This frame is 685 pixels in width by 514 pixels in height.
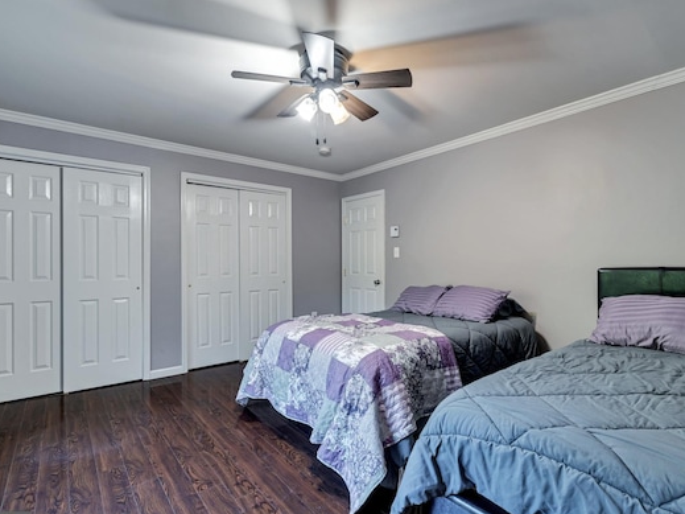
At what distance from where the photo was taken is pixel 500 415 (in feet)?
3.87

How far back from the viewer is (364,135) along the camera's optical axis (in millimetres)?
3465

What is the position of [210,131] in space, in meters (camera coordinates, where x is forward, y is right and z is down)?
(3.42, -1.19, -1.14)

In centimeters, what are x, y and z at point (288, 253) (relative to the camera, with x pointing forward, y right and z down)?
(463, -67, -5)

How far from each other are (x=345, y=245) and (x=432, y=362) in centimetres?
303

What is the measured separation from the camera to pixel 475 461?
1.14m

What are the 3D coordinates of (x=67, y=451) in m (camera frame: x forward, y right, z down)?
(2.35, -1.68, 1.19)

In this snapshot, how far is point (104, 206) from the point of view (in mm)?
3509

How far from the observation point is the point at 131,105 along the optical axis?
2.87 metres

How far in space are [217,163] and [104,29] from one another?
85.7 inches

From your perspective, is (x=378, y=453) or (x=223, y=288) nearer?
(x=378, y=453)

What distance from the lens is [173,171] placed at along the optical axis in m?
3.86

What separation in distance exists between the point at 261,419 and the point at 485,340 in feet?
5.64

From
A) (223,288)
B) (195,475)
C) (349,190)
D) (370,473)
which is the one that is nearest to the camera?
(370,473)

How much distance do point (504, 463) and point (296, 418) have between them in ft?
5.05

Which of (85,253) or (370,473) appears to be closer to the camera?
(370,473)

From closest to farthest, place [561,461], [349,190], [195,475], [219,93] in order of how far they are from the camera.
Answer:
[561,461], [195,475], [219,93], [349,190]

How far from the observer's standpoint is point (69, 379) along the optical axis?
11.0ft

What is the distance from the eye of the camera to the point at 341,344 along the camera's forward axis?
2199 millimetres

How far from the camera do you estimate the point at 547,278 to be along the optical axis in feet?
9.67

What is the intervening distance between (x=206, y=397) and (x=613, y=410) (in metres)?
2.99

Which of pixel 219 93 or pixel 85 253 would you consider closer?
pixel 219 93

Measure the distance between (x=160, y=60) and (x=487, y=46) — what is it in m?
1.89
